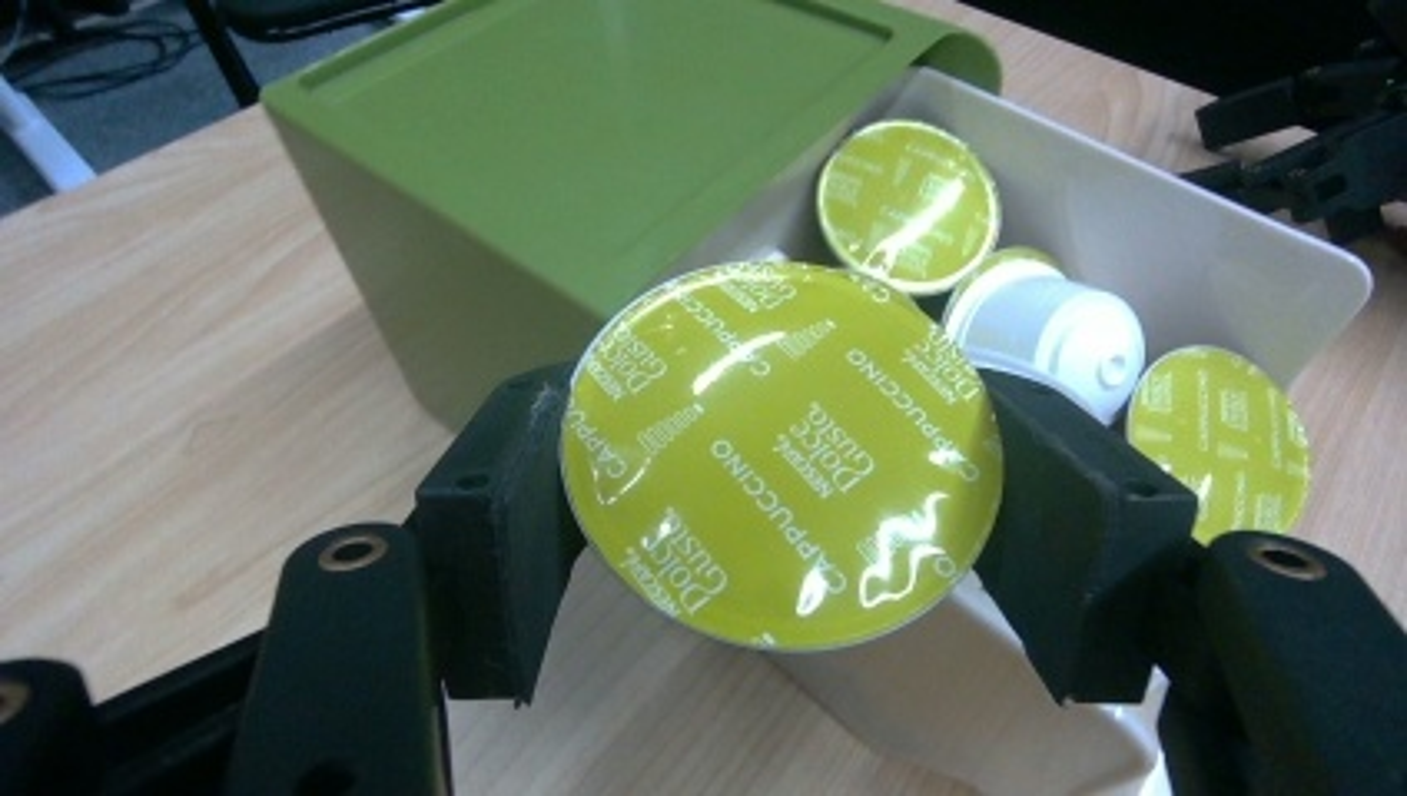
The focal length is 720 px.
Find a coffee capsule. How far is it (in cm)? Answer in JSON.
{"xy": [781, 449], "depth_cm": 7.7}
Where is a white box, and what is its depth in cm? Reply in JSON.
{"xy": [1196, 213], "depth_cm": 18.1}
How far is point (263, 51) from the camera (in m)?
1.48
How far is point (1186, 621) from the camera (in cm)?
6.8
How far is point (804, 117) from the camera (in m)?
0.17
